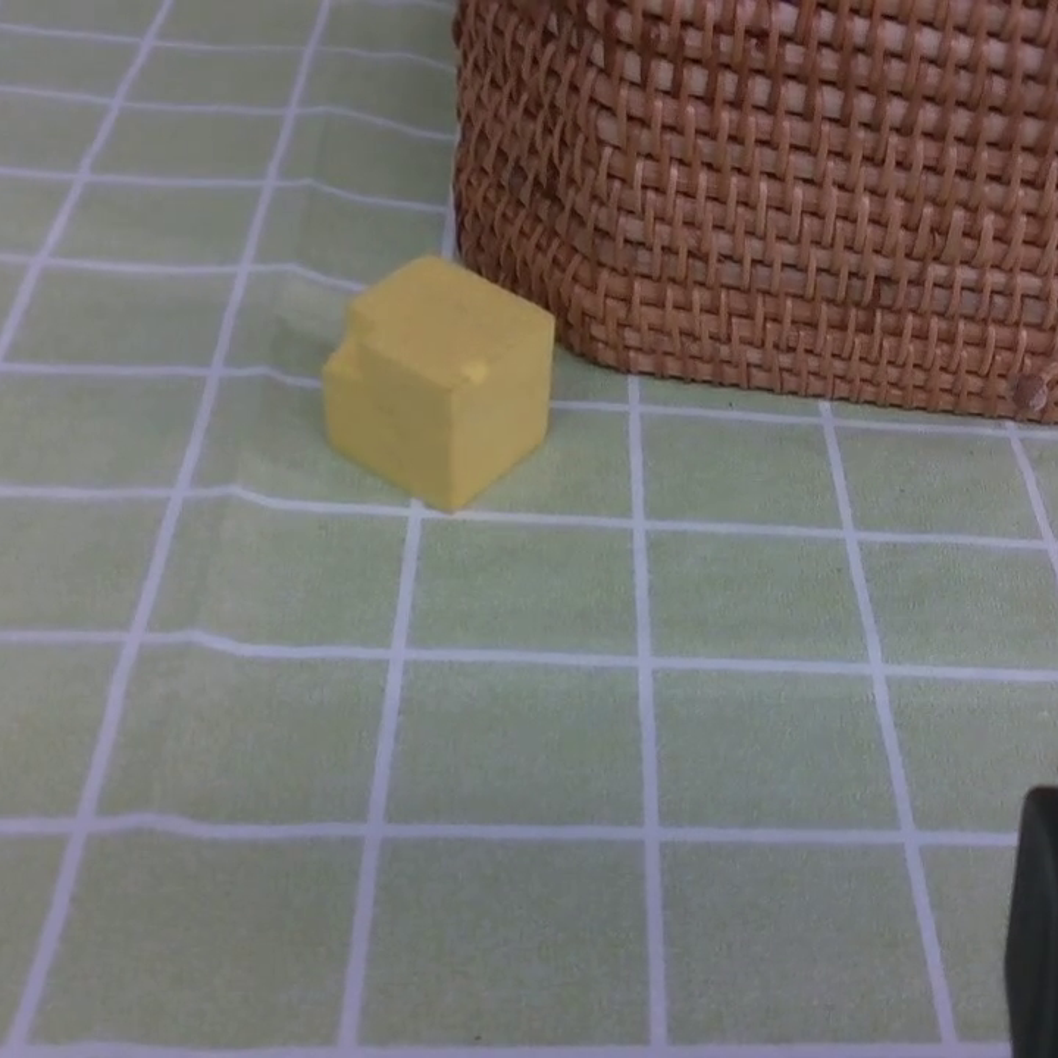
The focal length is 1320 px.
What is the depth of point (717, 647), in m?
0.270
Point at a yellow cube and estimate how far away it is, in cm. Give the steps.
Location: (434, 379)
Endpoints: (391, 483), (490, 284)
Size in the image = √((490 − 391)² + (483 − 284)²) = 222 px
Real size ≈ 4.7 cm
Depth = focal length × real size / size in the image = 1320 × 4.7 / 222 = 27.9 cm
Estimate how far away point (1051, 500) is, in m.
0.318
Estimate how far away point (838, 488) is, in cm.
31.0
